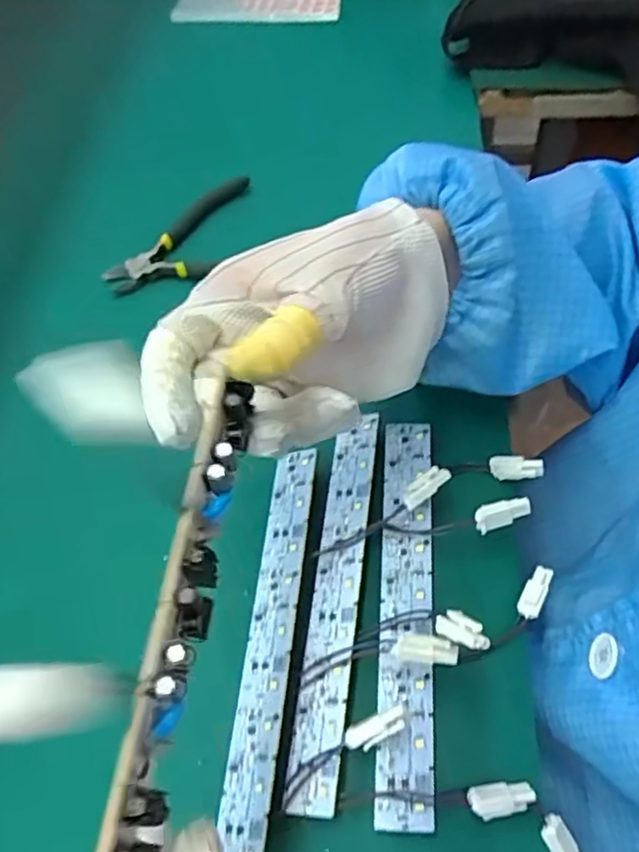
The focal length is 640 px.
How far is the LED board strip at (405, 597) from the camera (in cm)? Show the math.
Edge pixels: (405, 422), (405, 832)
Physical size ≈ 19.4 cm
Size in the image = 832 − 422 = 410 px
Distance = focal length × physical size ÷ size in the image = 640 × 19.4 ÷ 410 = 30.3 cm
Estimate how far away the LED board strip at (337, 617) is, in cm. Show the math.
Edge pixels: (355, 428), (307, 818)
Physical size ≈ 18.7 cm
Size in the image = √((355 − 307)² + (818 − 428)²) = 393 px
Distance = focal length × physical size ÷ size in the image = 640 × 18.7 ÷ 393 = 30.5 cm
